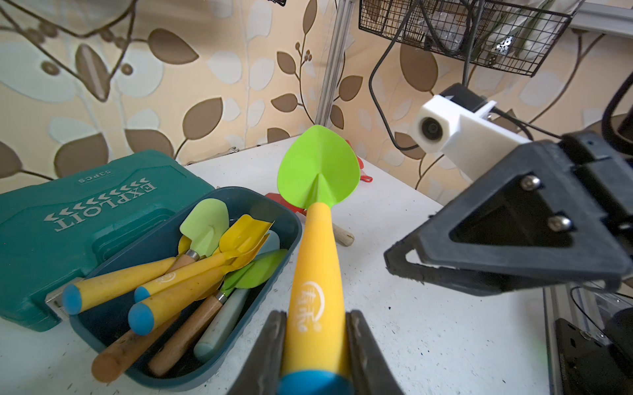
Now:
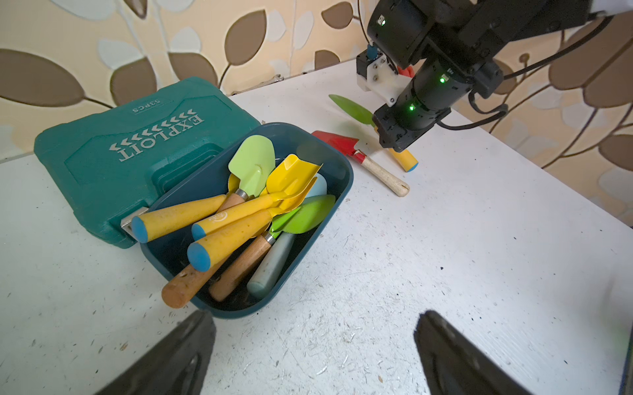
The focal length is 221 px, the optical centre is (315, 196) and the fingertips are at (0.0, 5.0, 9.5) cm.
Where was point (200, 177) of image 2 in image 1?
[148, 241]
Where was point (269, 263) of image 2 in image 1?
[219, 321]
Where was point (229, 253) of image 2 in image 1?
[176, 313]
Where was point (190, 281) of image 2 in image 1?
[129, 348]
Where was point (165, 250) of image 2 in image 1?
[99, 322]
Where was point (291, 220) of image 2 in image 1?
[244, 275]
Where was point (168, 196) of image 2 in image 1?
[110, 262]
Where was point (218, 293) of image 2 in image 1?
[160, 365]
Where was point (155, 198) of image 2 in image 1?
[93, 267]
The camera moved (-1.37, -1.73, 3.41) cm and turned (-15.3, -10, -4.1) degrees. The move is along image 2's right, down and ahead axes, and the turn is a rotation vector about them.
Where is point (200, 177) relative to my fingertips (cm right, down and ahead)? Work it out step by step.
Same point in image 1: (148, 241)
Lens distortion: small
With the camera's turn undone = (148, 241) rotated by (15.3, 10, 4.1) degrees = (203, 170)
Disparity in y = 170 − 177 = -7 px, too small to triangulate
Estimated depth ≈ 27.2 cm
Right of the camera = (x − centre x) × depth / focal length = (200 − 315) × 27.2 / 221 = -14.2 cm
Down from the camera = (y − centre y) × depth / focal length = (177 − 196) × 27.2 / 221 = -2.3 cm
From the fingertips = (right, down, depth) − fingertips = (-14.2, -2.3, 27.2) − (0.0, 5.0, 9.5) = (-14.2, -7.3, 17.7) cm
Is that point where the fingertips would close? no
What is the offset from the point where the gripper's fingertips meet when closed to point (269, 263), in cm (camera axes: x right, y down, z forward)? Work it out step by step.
Same point in image 1: (219, 321)
Lens distortion: small, but non-square pixels can throw off triangulation
Estimated depth ≈ 24.1 cm
Right of the camera ≈ -5.1 cm
Down from the camera ≈ 6.8 cm
From the fingertips = (right, down, depth) − fingertips = (-5.1, 6.8, 24.1) − (0.0, 5.0, 9.5) = (-5.1, 1.8, 14.6) cm
Is that point where the fingertips would close? no
